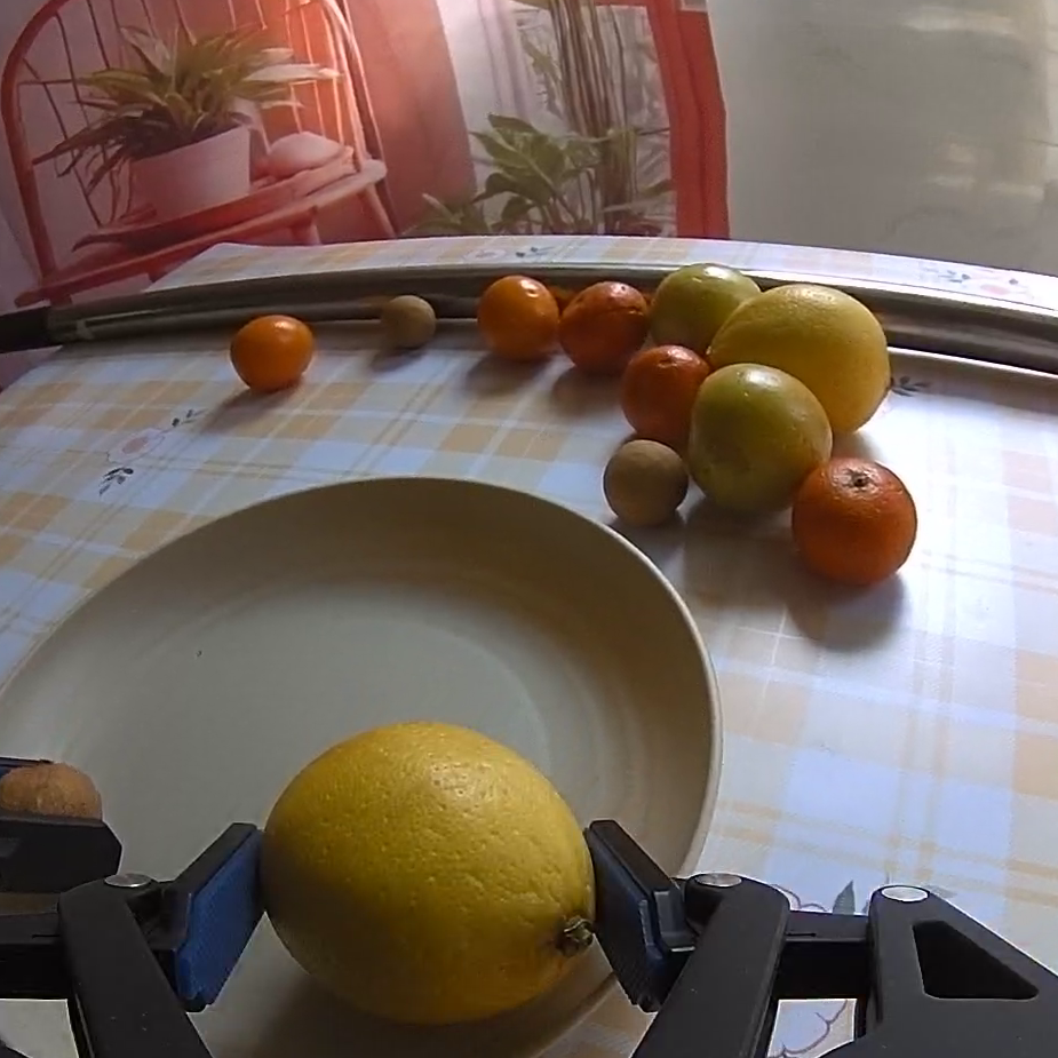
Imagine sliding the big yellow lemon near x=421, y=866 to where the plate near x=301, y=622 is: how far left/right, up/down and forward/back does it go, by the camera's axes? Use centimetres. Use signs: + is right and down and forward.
(-3.8, -3.7, +14.7)
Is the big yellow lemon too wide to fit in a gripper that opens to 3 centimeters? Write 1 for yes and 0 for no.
1
